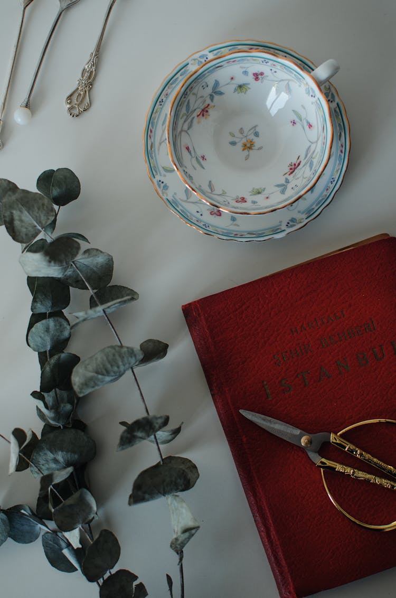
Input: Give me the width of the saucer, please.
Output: Measured across, the saucer comes to 14.3 centimeters.
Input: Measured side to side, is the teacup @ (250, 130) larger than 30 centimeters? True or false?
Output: false
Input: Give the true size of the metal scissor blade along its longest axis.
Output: At full length, the metal scissor blade measures close to 5.9 centimeters.
